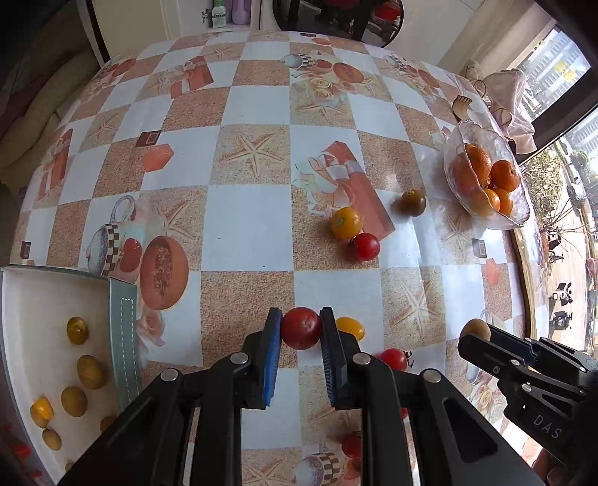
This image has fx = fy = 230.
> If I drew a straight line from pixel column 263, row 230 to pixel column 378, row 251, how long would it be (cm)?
Roughly 8 cm
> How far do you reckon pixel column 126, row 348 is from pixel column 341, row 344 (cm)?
Roughly 14 cm
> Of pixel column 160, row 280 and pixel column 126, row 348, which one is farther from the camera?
Pixel column 160, row 280
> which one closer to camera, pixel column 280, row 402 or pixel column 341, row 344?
Pixel column 341, row 344
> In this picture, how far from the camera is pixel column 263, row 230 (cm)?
Roughly 16 cm
